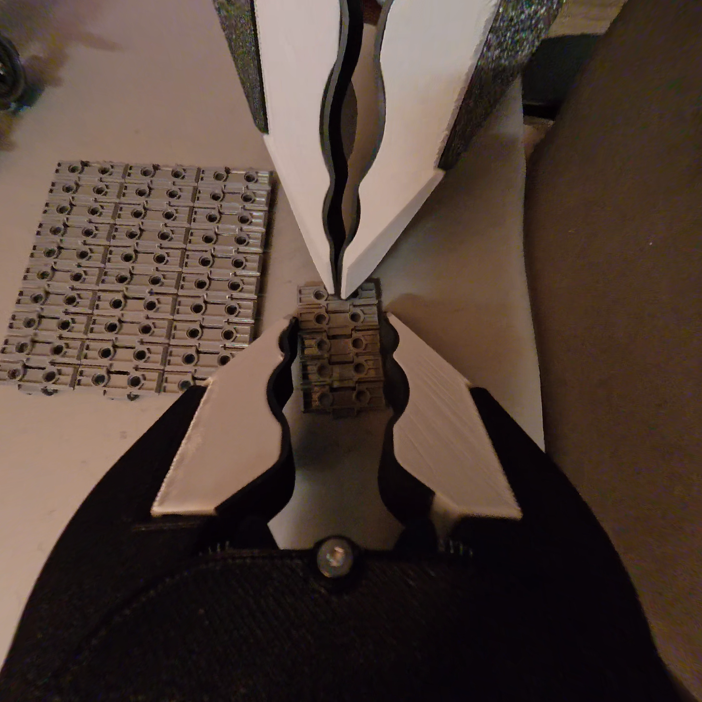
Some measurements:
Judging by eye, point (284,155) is 107 millimeters from the camera.
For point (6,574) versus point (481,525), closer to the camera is point (481,525).
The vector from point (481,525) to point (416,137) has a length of 101 millimeters.
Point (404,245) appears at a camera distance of 166 millimeters.
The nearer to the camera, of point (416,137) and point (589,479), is point (416,137).
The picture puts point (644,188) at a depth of 141 millimeters.
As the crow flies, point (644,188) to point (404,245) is 101 millimeters.
